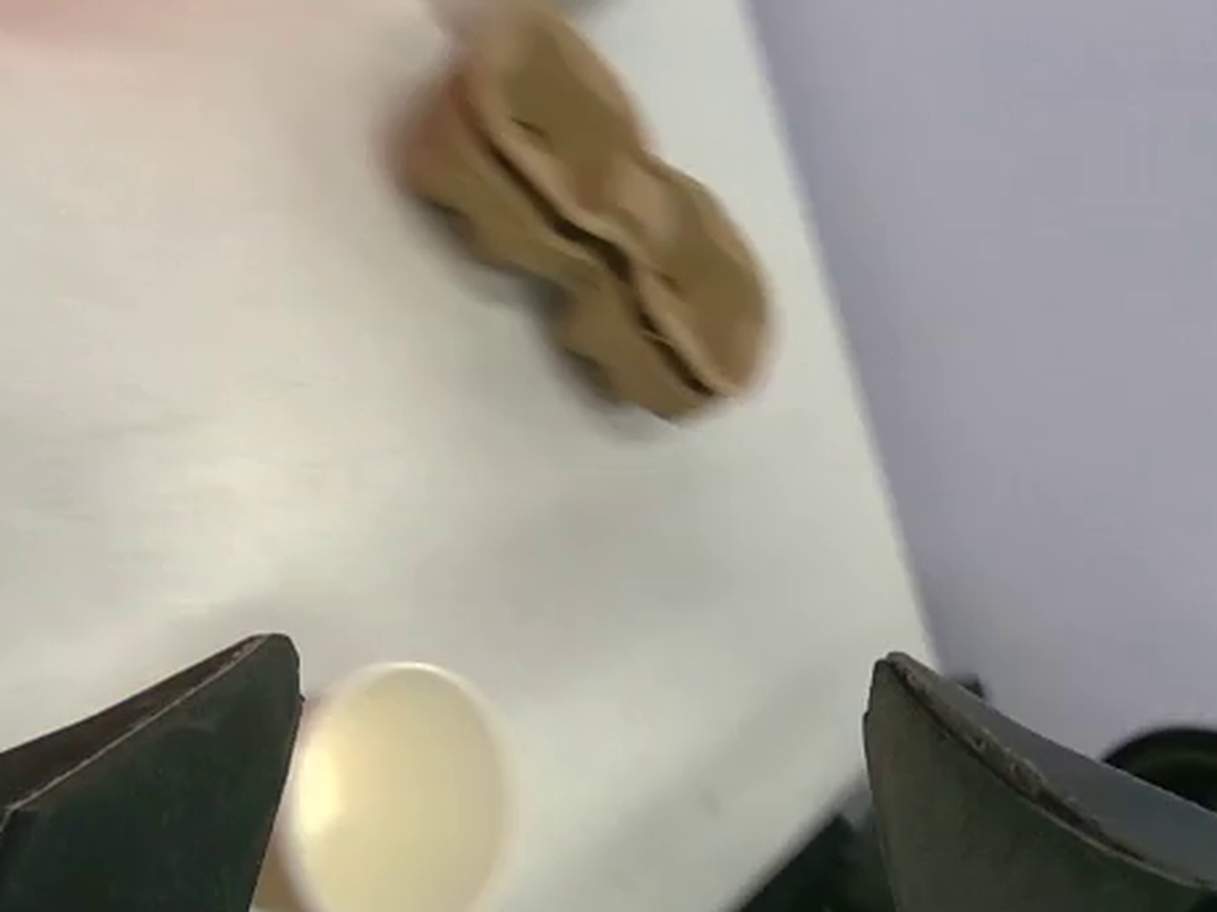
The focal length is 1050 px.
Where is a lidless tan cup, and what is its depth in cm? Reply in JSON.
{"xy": [603, 224], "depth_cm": 47.3}
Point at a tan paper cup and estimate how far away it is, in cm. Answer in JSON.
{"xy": [391, 839], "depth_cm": 36.8}
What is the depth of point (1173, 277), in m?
0.720
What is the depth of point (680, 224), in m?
0.547
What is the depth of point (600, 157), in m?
0.518
